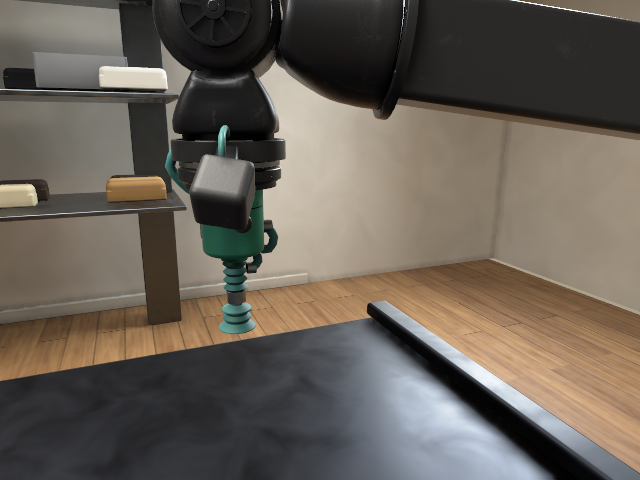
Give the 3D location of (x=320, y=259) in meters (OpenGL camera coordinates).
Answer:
(0.004, -0.139, -3.289)

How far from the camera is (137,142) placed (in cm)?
234.0

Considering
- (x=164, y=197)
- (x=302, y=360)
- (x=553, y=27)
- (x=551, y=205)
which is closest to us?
(x=553, y=27)

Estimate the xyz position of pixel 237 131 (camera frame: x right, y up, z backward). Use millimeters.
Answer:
(-46, 60, -257)

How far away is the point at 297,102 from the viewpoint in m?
2.966

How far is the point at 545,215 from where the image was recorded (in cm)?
338.9

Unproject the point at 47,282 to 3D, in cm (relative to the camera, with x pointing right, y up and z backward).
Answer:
(-156.5, -24.4, -264.6)

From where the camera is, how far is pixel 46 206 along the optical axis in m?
2.029

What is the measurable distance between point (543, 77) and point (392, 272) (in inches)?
130.61

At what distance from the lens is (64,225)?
2.612m

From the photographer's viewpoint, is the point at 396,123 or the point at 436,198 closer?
the point at 396,123

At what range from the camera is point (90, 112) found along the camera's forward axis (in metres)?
2.535

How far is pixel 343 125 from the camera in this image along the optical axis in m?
3.123

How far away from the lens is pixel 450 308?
284.4 centimetres

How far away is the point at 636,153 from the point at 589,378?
4.882 ft

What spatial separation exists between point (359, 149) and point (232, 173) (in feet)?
10.132

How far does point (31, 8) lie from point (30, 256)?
129.9 cm

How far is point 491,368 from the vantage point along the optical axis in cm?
214.6

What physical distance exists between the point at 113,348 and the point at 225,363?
6.861ft

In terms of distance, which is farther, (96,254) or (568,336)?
(96,254)

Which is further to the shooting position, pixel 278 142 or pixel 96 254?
pixel 96 254

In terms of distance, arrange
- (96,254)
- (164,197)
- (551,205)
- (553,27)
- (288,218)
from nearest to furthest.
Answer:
(553,27)
(164,197)
(96,254)
(288,218)
(551,205)

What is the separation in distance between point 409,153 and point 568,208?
3.816 ft
